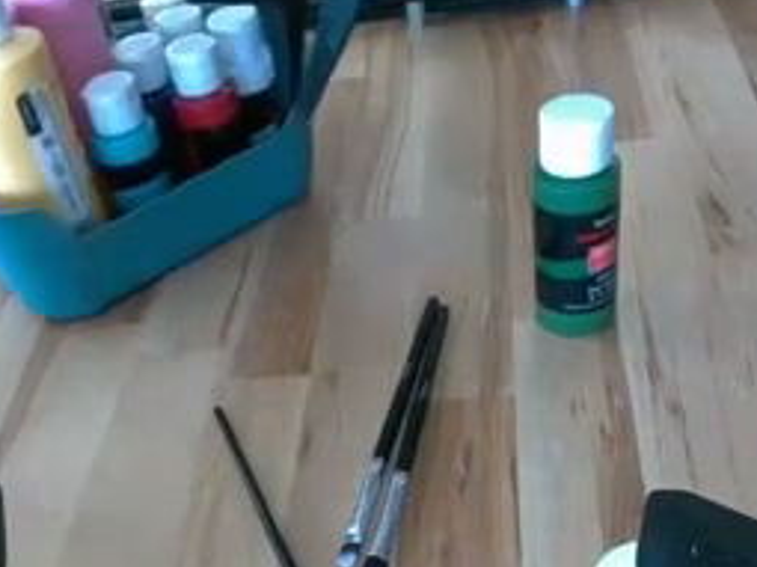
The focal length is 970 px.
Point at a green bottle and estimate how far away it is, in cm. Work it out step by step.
Position in the image: (574, 194)
Edges: (535, 213), (615, 213)
Span in the image = 615 − 535 = 80 px
Physical span ≈ 3.0 cm
Distance from the camera = focal length × physical span / span in the image = 970 × 3.0 / 80 = 36.4 cm
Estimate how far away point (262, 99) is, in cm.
49.8
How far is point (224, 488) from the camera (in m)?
0.39
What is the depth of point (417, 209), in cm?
51.0
